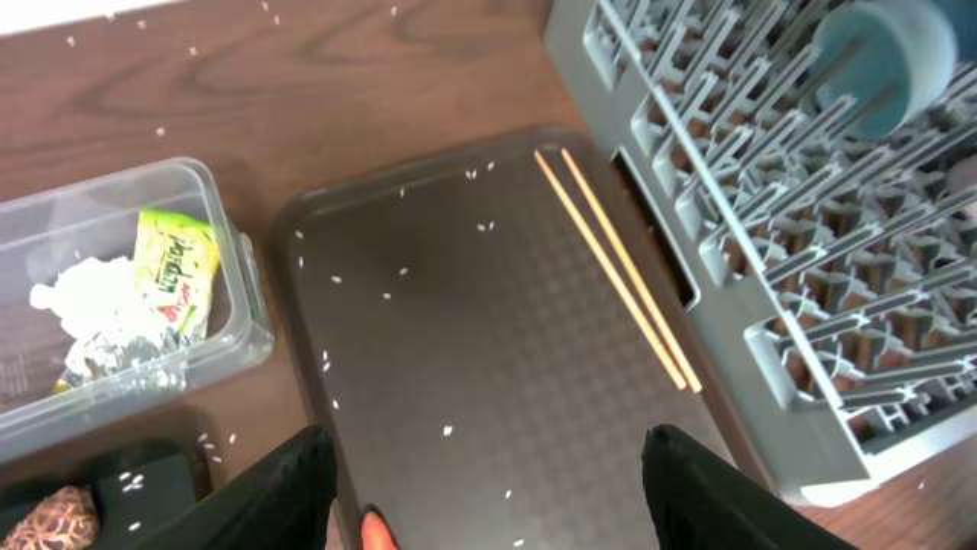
As far as I can tell, the black tray @ (x=499, y=352) is 38.9 centimeters from the camera.
The along-axis distance from the fingertips to the chopstick @ (x=632, y=306) works out to 28.6 centimeters.
